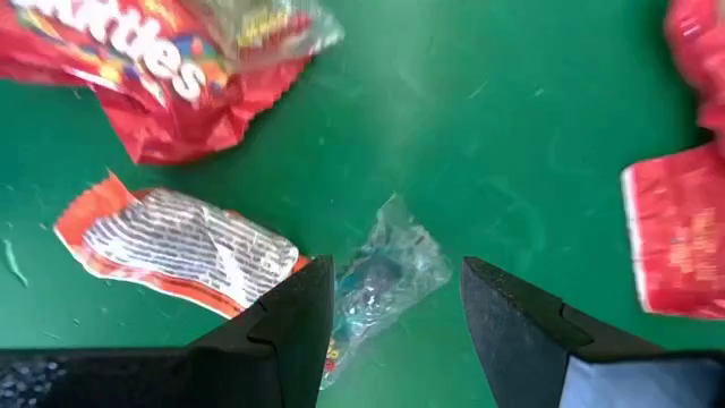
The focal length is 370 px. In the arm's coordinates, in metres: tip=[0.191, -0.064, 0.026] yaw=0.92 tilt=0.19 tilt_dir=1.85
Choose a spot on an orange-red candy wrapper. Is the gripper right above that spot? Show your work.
Orange-red candy wrapper: pixel (150, 237)
Going straight down, the gripper lands at: (381, 239)
Offset right in the picture ≈ -0.076 m
Offset up in the picture ≈ 0.009 m
Picture right, in the arm's axes = (cos(yaw), sin(yaw)) = (cos(0.92), sin(0.92)) = (0.606, 0.796)
Picture up, in the arm's axes = (-sin(yaw), cos(yaw)) = (-0.796, 0.606)
Move = offset right × picture right + offset up × picture up = -0.076 × (0.606, 0.796) + 0.009 × (-0.796, 0.606) = (-0.053, -0.055) m
Goal = tip + move = (0.191, -0.064) + (-0.053, -0.055) = (0.138, -0.119) m
Distance to move = √((-0.053)² + (-0.055)²) = 0.076 m
Lined up (within 0.02 m)? 0.076 ≥ 0.02, so no
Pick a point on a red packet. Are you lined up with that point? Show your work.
Red packet: pixel (675, 181)
Going straight down, the gripper lands at: (381, 239)
Offset right in the picture ≈ 0.121 m
Offset up in the picture ≈ 0.021 m
Picture right, in the arm's axes = (cos(yaw), sin(yaw)) = (cos(0.92), sin(0.92)) = (0.606, 0.796)
Picture up, in the arm's axes = (-sin(yaw), cos(yaw)) = (-0.796, 0.606)
Move = offset right × picture right + offset up × picture up = 0.121 × (0.606, 0.796) + 0.021 × (-0.796, 0.606) = (0.057, 0.109) m
Goal = tip + move = (0.191, -0.064) + (0.057, 0.109) = (0.248, 0.045) m
Distance to move = √(0.057² + 0.109²) = 0.123 m
Lined up (within 0.02 m)? 0.123 ≥ 0.02, so no
